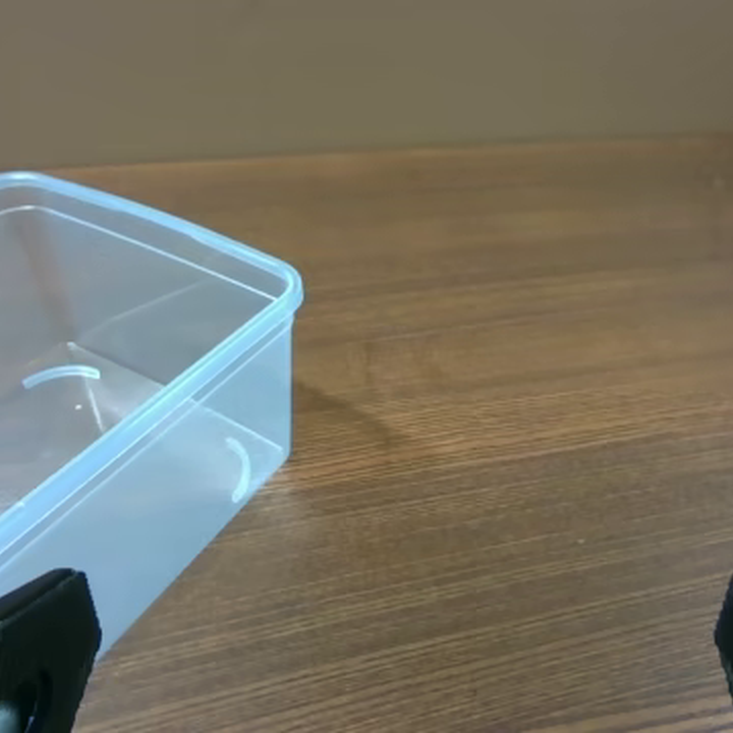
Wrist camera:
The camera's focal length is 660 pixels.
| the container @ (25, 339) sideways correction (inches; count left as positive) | 8.2 |
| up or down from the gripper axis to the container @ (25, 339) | down |
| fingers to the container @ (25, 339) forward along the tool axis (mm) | 255 |
